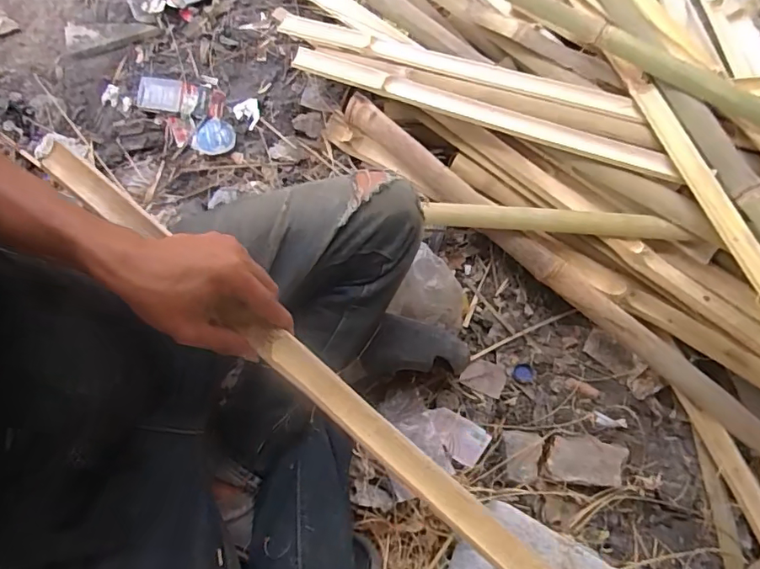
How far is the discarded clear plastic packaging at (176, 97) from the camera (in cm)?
87.0
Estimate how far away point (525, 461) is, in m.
0.74
